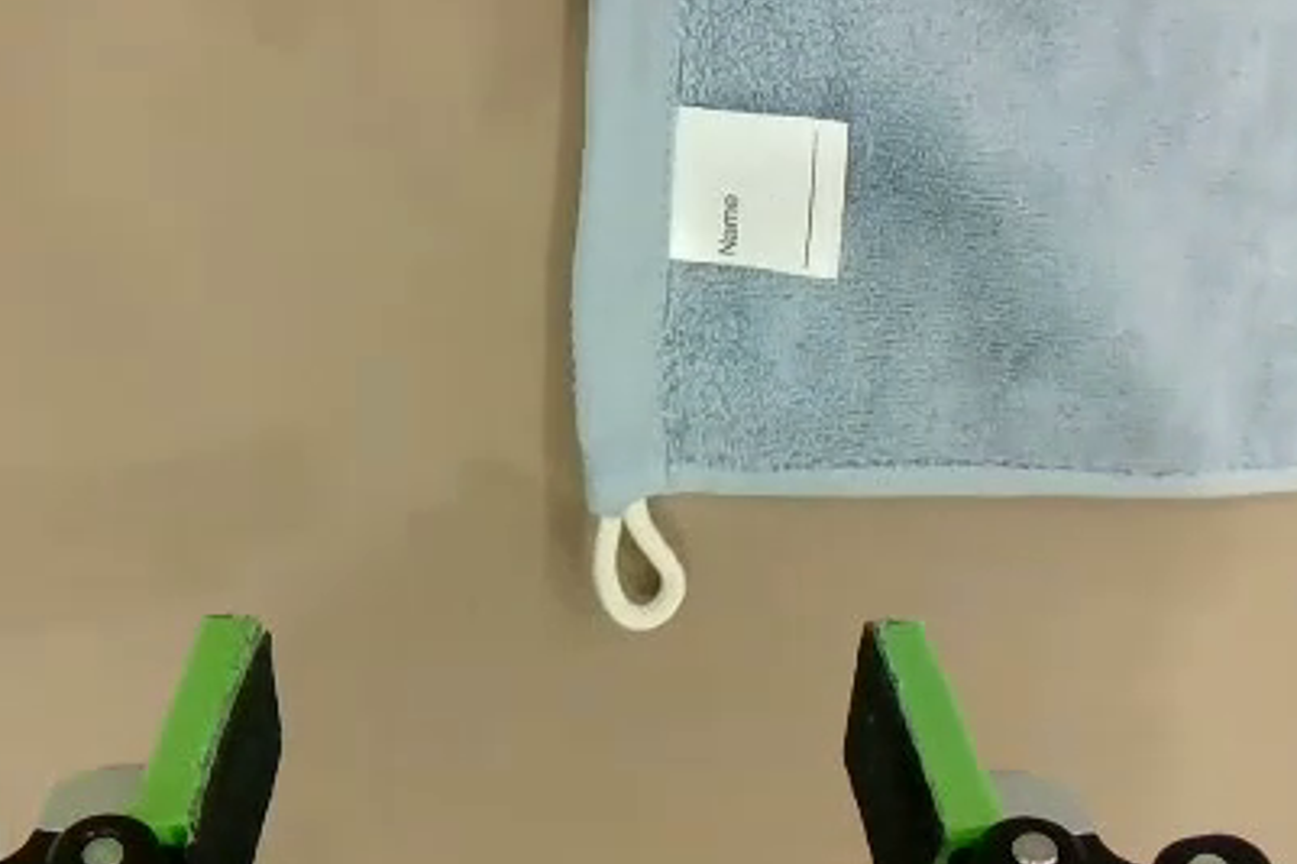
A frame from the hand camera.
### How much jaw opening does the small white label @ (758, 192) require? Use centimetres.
My estimate is 3.6 cm.

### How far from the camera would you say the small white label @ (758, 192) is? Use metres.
Depth: 0.231 m.

